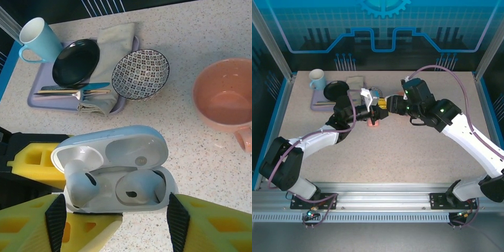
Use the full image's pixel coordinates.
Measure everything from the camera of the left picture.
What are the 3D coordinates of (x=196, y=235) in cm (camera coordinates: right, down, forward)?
(2.1, 3.3, 6.3)

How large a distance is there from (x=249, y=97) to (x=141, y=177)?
340 millimetres

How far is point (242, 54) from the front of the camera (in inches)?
16.50

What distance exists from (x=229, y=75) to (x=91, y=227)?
34.9 centimetres

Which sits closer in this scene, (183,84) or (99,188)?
(99,188)

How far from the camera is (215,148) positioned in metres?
0.374

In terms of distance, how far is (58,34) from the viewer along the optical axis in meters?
0.653

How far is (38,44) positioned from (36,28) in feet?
0.183

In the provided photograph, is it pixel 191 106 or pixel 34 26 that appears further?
pixel 34 26

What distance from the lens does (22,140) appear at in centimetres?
13.4

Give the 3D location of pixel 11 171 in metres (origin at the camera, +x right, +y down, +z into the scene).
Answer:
(-0.072, 0.028, 0.124)

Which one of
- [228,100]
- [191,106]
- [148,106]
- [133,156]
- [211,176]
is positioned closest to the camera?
[133,156]

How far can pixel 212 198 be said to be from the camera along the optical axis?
0.347m

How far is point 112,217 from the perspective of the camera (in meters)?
0.119

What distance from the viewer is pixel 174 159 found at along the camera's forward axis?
1.282 ft

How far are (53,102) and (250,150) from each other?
0.455 m

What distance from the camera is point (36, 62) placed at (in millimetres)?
580
